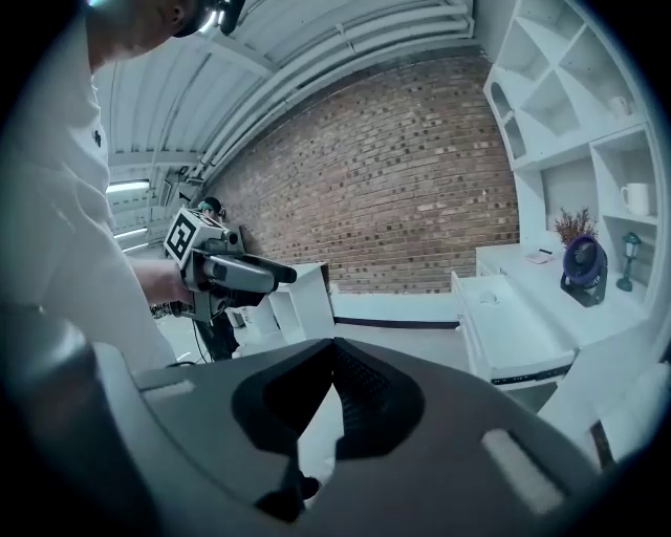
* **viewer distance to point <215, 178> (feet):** 7.4
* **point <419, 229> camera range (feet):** 3.9
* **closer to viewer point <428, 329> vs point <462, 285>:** point <462, 285>
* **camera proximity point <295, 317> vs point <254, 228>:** point <295, 317>
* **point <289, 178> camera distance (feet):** 5.2
